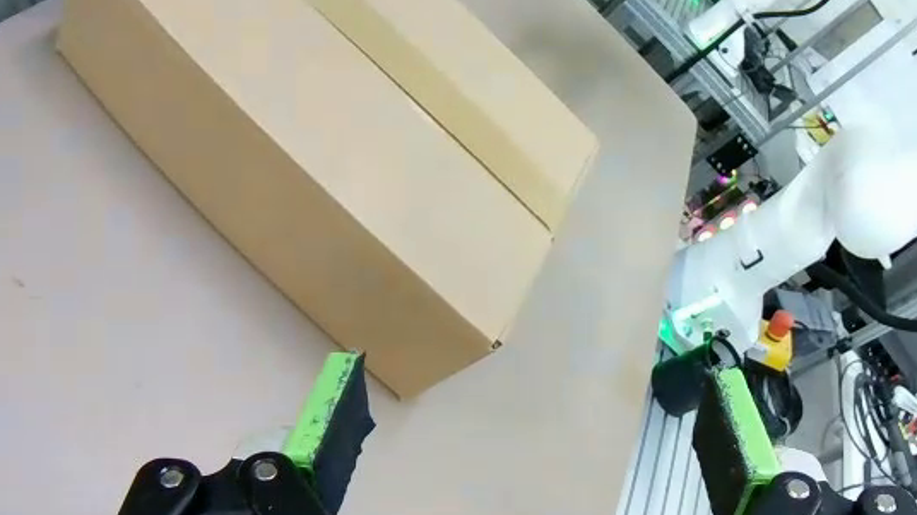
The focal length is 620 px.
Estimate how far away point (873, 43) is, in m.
1.651
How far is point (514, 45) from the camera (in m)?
0.721
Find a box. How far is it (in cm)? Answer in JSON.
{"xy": [348, 192], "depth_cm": 31.9}
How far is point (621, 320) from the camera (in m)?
0.583
